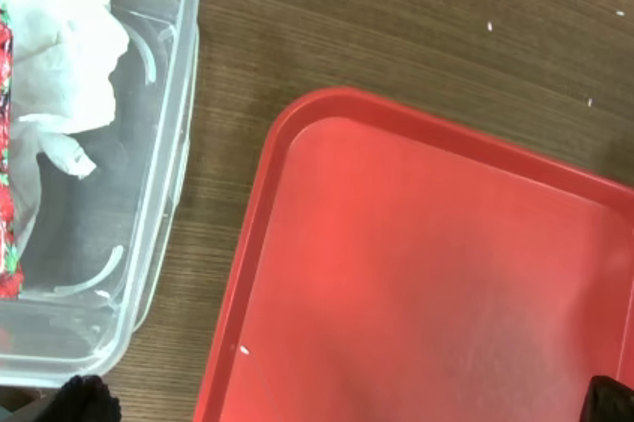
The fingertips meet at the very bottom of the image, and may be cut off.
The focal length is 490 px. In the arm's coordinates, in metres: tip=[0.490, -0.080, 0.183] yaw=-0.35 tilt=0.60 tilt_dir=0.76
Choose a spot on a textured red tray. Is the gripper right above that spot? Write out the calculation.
Textured red tray: pixel (447, 279)
Spot straight below the gripper: (250, 312)
Offset right in the image: about 0.123 m
Offset up in the image: about 0.019 m
Image right, in the arm's axes = (cos(yaw), sin(yaw)) = (cos(-0.35), sin(-0.35)) = (0.939, -0.343)
Image up, in the arm's axes = (-sin(yaw), cos(yaw)) = (0.343, 0.939)
Move = offset right * image right + offset up * image up = 0.123 * (0.939, -0.343) + 0.019 * (0.343, 0.939) = (0.122, -0.024) m
Target = tip + move = (0.490, -0.080) + (0.122, -0.024) = (0.612, -0.104) m
Length of the move = sqrt(0.122^2 + (-0.024)^2) = 0.124 m
Lined up (within 0.02 m)? 0.124 >= 0.02, so no
